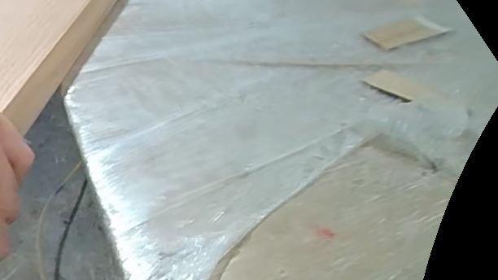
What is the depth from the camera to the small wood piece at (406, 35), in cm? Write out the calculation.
Opposite edges: (362, 34), (450, 28)
Real size across the view ~ 7.4 cm
Size in the image = sqrt((450 - 362)**2 + (34 - 28)**2) = 88 px
Focal length ~ 490 px
Distance from the camera = focal length * real size / size in the image = 490 * 7.4 / 88 = 41.2 cm
